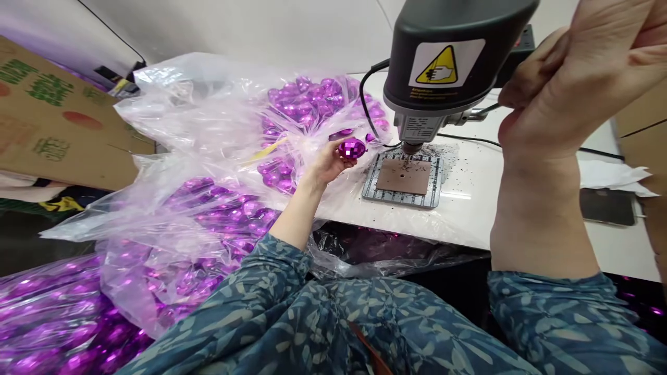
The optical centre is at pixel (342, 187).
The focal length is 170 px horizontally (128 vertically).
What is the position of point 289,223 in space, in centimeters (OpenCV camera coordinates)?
(-10.3, 9.2, 31.9)

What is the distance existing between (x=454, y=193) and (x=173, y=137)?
2.018ft

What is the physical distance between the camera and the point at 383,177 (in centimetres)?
40.5

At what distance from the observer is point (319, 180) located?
1.075 feet

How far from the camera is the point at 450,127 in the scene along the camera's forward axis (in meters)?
0.464

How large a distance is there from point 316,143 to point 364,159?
133 mm

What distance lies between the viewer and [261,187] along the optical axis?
1.516ft

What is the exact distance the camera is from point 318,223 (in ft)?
1.379

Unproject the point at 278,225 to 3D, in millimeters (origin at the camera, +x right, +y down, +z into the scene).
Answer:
(-125, 96, 319)

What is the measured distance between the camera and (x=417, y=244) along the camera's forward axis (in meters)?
0.518

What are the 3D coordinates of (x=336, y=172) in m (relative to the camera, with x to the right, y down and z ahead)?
(-0.015, -0.046, 0.355)

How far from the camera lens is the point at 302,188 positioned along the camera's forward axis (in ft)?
1.071

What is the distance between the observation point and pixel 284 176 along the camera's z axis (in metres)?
0.462

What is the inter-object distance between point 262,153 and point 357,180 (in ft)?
0.781

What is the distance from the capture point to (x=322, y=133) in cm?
41.5
